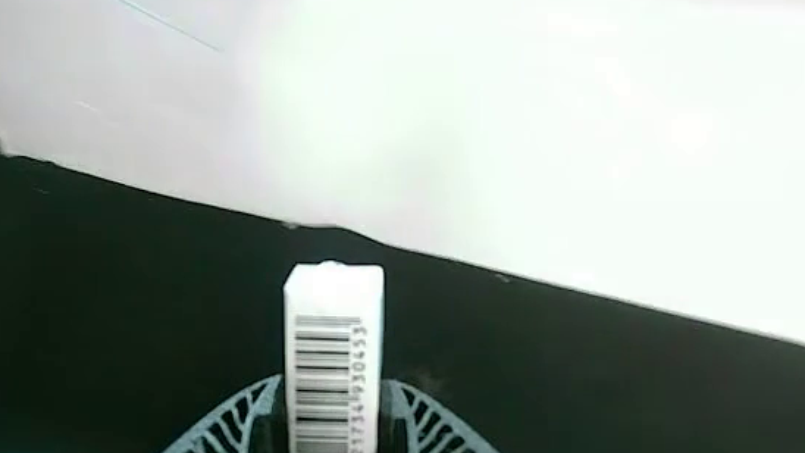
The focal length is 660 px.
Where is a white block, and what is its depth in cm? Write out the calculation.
Position in the image: (334, 331)
Edges: (288, 433), (376, 433)
Size in the image = 376 - 288 = 88 px
Actual size ≈ 1.6 cm
Depth = focal length × actual size / size in the image = 660 × 1.6 / 88 = 12.0 cm
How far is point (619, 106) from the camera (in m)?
0.383
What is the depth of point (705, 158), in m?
0.383
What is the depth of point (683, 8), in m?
0.331
